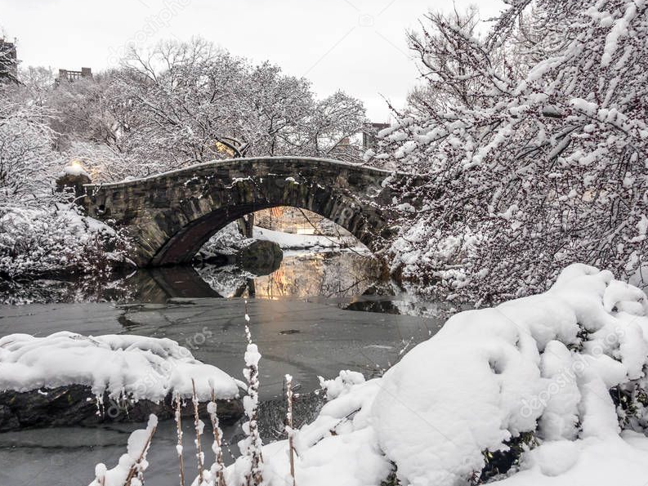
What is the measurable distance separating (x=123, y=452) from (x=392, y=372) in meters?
2.55

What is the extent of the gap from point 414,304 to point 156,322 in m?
4.57

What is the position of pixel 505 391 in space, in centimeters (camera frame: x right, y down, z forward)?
(72, 59, 208)

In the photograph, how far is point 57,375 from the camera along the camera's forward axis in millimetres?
4501

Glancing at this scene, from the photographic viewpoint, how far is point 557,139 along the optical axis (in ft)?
14.8

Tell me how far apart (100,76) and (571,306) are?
4637 centimetres

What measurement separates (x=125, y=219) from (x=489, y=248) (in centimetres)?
1218

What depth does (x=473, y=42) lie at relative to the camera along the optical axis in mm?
3972

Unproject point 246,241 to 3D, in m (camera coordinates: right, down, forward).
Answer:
(-2.94, -0.06, 19.68)

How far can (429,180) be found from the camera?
519 cm

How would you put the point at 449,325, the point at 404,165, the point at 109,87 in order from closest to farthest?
the point at 449,325, the point at 404,165, the point at 109,87

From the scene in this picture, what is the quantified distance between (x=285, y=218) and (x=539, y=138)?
100 feet

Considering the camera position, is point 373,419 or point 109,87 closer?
point 373,419

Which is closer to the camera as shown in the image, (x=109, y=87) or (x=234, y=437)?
(x=234, y=437)

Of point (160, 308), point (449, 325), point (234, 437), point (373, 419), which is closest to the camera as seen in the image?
point (373, 419)

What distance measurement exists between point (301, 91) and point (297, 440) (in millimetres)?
24211

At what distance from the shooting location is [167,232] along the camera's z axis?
14.7m

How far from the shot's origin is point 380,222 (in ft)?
41.4

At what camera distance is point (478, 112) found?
3.80m

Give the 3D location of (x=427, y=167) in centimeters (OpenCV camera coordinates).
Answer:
(116, -85, 583)

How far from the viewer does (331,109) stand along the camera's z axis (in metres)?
26.2

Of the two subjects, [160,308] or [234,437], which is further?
[160,308]

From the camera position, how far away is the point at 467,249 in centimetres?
605
